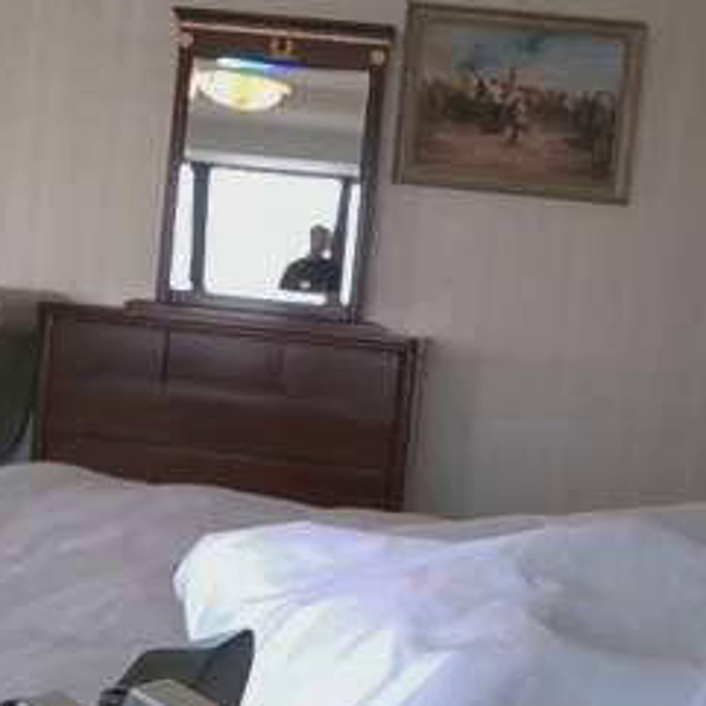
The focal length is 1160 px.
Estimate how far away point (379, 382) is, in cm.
341.7
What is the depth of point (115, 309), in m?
3.45
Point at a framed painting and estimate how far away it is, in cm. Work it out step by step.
Location: (519, 101)
Endpoints: (403, 92), (636, 114)
Size in the image = √((636 - 403)² + (114 - 92)²) = 234 px
True size ≈ 77.2 cm
Depth = focal length · true size / size in the image = 1160 · 77.2 / 234 = 382.7 cm
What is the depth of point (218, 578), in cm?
69.2
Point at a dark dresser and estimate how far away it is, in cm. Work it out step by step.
Location: (168, 394)
Endpoints: (40, 383), (407, 422)
Size in the image = √((407 - 40)² + (422 - 383)²) = 369 px
True size ≈ 111.1 cm
Depth = focal length · true size / size in the image = 1160 · 111.1 / 369 = 349.3 cm
